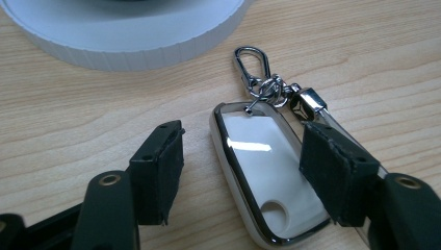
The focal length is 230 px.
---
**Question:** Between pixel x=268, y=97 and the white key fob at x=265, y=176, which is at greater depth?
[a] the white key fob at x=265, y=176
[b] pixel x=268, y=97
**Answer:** b

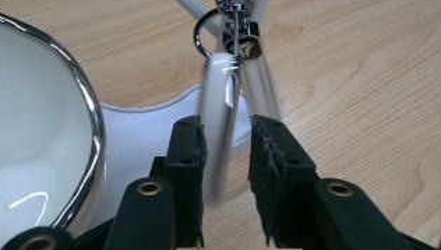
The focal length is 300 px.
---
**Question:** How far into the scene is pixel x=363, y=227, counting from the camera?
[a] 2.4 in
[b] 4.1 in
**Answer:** a

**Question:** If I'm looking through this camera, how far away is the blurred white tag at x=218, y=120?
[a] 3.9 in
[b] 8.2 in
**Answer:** a

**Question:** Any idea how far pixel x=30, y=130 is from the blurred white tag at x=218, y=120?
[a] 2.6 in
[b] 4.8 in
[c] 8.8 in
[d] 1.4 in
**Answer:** b

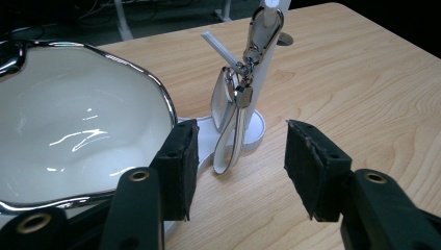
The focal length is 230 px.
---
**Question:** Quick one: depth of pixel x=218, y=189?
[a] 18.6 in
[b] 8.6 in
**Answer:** b

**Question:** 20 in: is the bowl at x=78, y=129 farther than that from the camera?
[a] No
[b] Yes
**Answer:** a

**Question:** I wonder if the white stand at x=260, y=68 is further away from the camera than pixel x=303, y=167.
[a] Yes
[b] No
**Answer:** a

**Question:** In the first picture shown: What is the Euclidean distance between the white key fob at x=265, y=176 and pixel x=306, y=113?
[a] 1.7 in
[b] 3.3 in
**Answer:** a

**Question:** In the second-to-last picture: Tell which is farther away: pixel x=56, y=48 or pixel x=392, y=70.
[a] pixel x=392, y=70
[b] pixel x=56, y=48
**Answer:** a

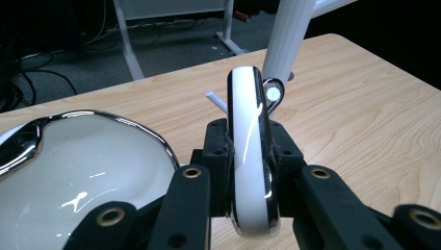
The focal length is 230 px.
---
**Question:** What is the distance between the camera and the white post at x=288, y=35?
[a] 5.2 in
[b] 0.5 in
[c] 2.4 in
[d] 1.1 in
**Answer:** a

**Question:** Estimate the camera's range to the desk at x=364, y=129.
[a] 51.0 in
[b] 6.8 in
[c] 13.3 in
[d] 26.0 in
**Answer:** c

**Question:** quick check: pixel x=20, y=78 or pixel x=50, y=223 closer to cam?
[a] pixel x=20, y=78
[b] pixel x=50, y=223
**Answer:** b

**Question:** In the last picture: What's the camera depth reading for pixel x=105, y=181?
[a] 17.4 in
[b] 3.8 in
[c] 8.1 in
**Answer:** c

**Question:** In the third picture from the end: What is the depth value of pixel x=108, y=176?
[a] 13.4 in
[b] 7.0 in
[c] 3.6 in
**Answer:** b

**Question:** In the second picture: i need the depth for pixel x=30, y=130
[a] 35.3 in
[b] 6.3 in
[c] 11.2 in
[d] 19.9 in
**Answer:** b

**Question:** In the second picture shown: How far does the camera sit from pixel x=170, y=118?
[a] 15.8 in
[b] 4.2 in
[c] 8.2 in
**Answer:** c

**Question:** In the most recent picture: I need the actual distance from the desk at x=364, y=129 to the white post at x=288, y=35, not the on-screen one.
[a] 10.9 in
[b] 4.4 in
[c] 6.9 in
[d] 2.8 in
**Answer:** a

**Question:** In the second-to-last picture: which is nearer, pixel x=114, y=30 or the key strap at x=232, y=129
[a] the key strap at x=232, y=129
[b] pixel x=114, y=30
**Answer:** a

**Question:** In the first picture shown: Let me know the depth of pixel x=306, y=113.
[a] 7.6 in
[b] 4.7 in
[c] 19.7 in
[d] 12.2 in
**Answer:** b

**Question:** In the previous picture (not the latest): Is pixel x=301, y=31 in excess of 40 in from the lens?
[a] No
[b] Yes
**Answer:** a

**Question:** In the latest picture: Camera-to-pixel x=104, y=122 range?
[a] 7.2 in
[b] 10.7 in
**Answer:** a

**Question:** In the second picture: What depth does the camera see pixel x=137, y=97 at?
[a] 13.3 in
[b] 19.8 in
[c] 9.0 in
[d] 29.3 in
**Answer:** c

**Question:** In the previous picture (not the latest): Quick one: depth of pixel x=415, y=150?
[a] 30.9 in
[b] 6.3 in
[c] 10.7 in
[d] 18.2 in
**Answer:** c

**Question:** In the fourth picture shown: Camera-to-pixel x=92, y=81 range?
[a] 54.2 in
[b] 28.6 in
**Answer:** a

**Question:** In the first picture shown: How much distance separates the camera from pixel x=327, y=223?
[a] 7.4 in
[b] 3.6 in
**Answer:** b

